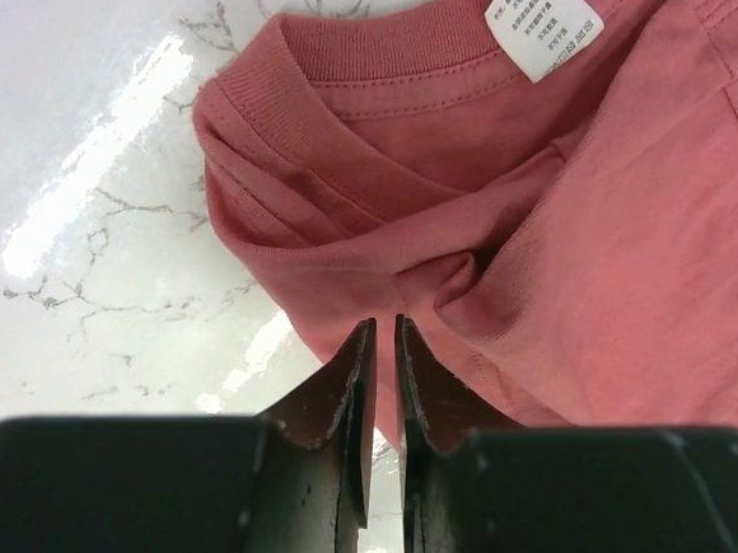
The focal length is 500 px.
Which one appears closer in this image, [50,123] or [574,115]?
[50,123]

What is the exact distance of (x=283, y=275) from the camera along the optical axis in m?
0.141

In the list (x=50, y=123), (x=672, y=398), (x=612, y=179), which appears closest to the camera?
(x=50, y=123)

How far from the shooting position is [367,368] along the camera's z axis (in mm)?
126

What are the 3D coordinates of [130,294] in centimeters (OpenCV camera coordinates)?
(-7.2, 0.5, 15.2)

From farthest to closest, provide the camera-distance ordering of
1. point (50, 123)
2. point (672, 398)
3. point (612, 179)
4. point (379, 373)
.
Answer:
point (672, 398) → point (379, 373) → point (612, 179) → point (50, 123)

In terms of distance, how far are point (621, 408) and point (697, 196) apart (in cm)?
9.3

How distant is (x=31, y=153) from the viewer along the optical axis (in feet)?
0.429

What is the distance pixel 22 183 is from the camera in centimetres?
13.3

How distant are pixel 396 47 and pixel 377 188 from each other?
0.040m

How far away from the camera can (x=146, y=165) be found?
0.138 metres

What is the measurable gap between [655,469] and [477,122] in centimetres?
13.3

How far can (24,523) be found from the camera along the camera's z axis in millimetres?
32

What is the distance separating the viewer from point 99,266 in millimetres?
147

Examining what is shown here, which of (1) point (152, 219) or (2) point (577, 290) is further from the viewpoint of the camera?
(2) point (577, 290)

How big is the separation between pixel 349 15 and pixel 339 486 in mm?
118

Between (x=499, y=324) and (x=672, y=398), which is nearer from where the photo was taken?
(x=499, y=324)

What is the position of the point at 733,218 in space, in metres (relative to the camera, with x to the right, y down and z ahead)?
(0.144, -0.023, 0.189)

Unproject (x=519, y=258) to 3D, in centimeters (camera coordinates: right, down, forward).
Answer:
(4.3, -0.5, 13.9)

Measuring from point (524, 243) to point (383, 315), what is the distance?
5.0cm

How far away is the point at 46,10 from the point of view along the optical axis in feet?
0.391

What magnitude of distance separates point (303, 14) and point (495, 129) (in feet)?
0.213

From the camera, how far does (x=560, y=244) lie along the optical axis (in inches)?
5.79
